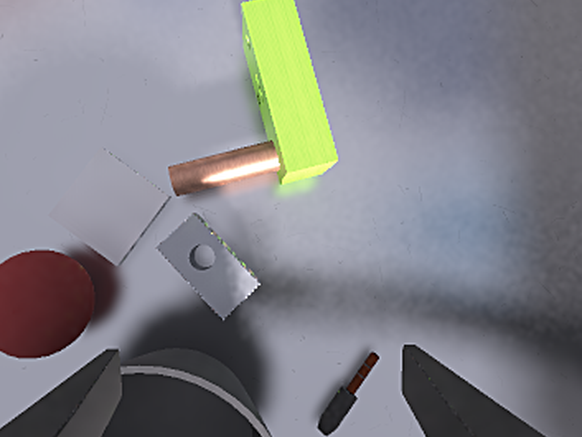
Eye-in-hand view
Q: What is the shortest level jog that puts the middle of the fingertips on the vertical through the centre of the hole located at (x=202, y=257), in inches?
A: 2
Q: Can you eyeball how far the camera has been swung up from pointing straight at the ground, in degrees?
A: 6
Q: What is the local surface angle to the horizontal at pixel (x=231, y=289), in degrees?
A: 0
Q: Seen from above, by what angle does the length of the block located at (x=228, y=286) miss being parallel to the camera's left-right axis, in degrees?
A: 46
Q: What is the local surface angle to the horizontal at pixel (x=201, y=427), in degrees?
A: 0
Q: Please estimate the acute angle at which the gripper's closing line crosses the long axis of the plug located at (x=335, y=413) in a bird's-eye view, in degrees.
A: 53
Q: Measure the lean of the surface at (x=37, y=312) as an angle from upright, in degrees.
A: 65
